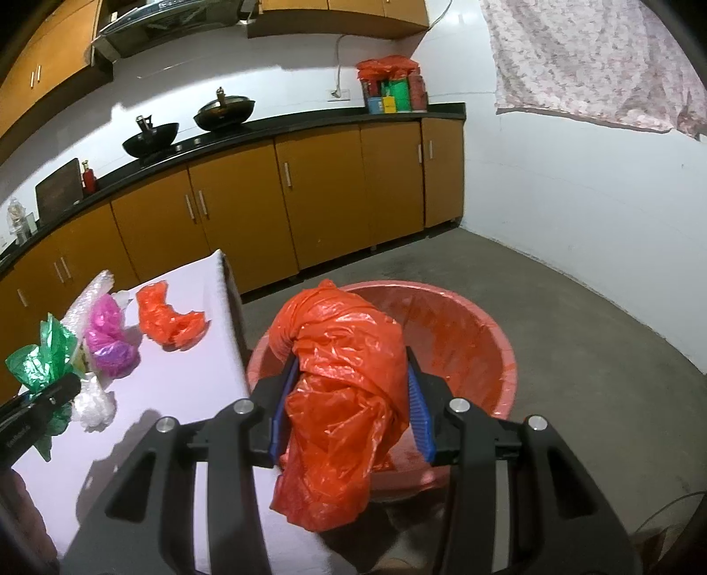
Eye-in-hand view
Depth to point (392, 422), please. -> 3.7 inches
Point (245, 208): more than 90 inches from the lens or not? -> No
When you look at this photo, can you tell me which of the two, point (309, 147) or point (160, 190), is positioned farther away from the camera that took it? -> Point (309, 147)
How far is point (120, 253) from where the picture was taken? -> 33.1 inches
